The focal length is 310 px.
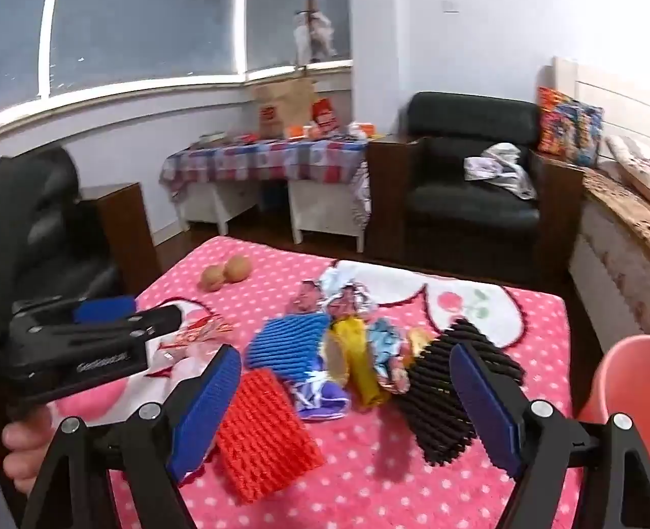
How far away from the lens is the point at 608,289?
0.669 metres

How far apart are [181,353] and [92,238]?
3.105 ft

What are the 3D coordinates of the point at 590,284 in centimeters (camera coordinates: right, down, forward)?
(93.2, 7.1, 80.8)

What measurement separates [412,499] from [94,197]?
1.104 metres

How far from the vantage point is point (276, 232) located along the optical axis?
180.4 cm

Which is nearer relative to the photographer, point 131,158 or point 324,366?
point 324,366

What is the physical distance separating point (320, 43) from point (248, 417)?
1942 mm

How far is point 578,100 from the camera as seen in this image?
1.089 meters

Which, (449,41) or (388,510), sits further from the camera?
(449,41)

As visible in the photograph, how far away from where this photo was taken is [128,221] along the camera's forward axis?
2.902 feet

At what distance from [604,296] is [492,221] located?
1.725 feet

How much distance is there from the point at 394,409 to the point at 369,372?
0.123ft

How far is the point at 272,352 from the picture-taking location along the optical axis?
0.253 m

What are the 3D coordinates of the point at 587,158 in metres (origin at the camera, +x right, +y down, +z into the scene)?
(1.310, -0.540, 1.090)

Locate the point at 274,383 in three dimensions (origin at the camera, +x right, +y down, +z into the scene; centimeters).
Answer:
(-4.0, 9.2, 22.8)

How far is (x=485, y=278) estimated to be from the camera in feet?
3.953

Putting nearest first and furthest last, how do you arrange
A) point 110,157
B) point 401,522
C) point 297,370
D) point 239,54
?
point 401,522 → point 297,370 → point 110,157 → point 239,54

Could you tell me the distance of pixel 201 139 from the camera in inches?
72.49

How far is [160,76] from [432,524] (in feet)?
7.165

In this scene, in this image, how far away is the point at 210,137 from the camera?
1.832 meters

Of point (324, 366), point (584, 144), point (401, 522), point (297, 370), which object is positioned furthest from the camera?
point (584, 144)

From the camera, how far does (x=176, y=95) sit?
5.382 ft

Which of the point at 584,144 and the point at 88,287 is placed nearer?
the point at 88,287
